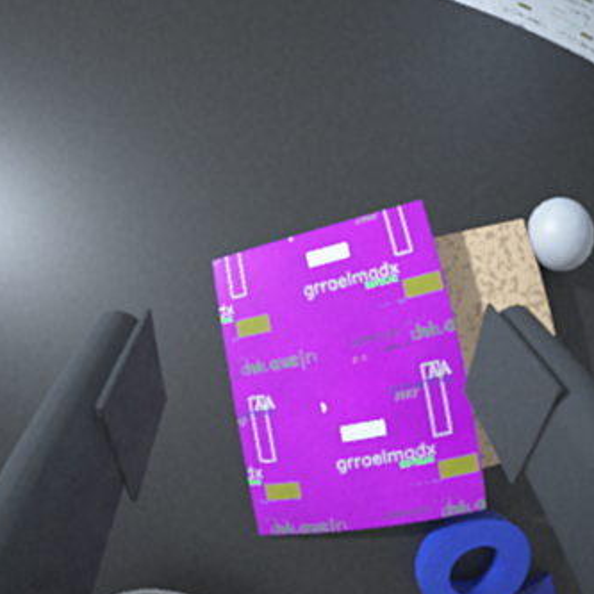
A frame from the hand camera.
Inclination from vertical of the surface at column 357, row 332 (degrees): 77
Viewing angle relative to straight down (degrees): 11
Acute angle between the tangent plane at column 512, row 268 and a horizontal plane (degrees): 0
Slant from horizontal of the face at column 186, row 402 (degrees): 0
